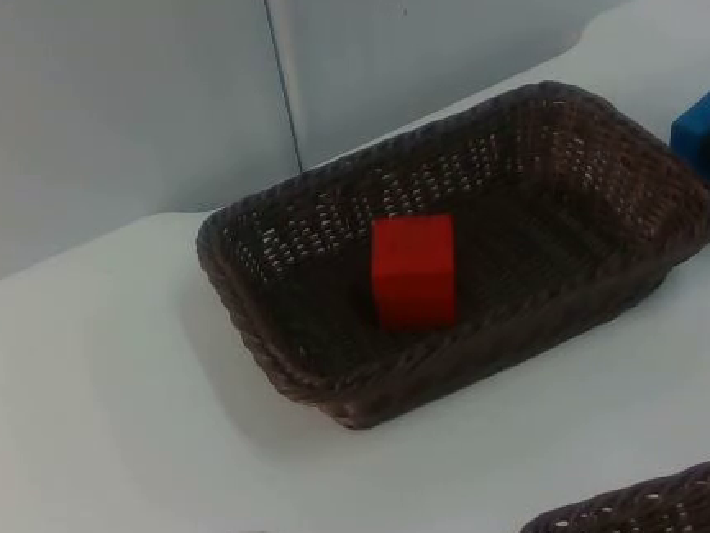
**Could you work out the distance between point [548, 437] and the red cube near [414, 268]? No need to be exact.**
12 cm

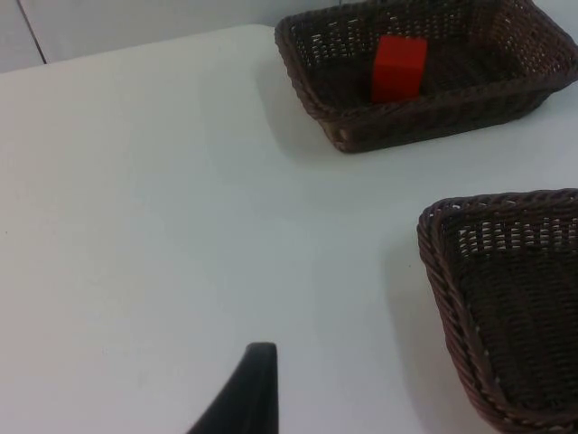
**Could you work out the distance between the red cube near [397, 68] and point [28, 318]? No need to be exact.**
41 cm

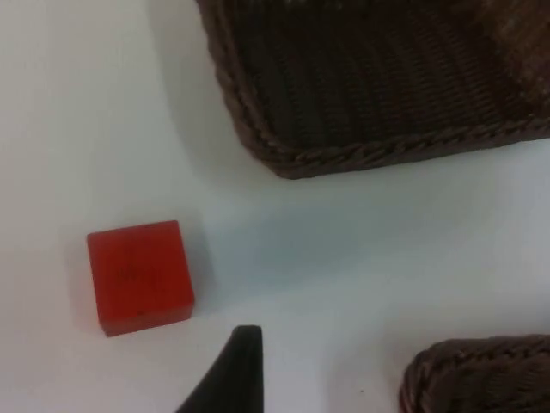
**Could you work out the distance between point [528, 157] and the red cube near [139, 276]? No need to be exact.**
32 cm

